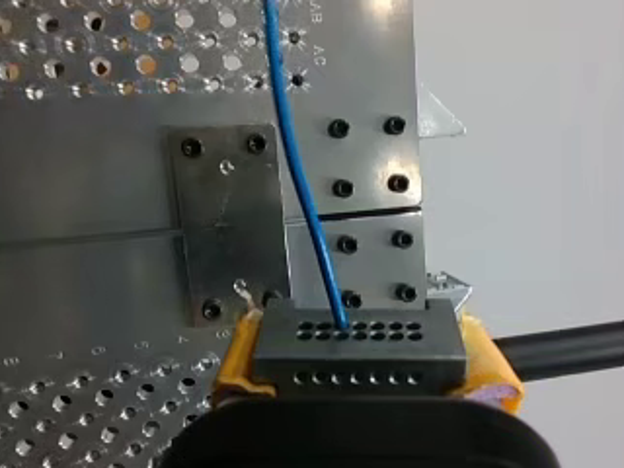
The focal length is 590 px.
The point at 541,199 is at a depth of 14.2 in.
The point at 605,114 appears at a camera distance of 14.0 in.
Between the point at 605,114 and the point at 379,119, the distance is 6.2 in.
Seen from the camera, the point at 379,119 lies at a depth of 11.9 in.
